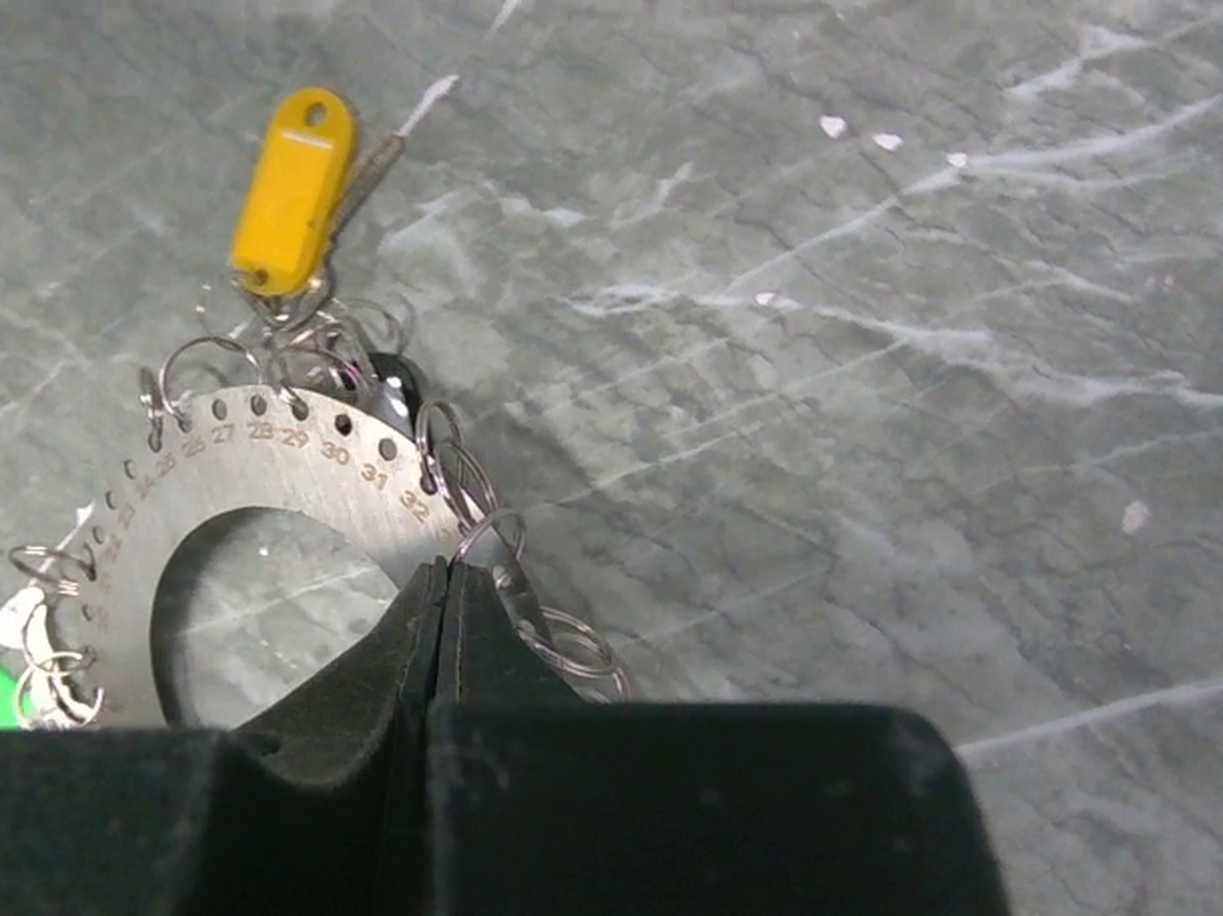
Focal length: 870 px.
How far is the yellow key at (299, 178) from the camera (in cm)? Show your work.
True span: about 4.8 cm
Edge pixels: (264, 294), (326, 91)
Span in pixels = sqrt((326 - 264)^2 + (294 - 91)^2) = 212 px
Distance from the camera = focal length * true span / span in pixels = 870 * 4.8 / 212 = 19.7 cm
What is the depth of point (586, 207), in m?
0.186
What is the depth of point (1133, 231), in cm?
15.7
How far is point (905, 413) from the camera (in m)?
0.171
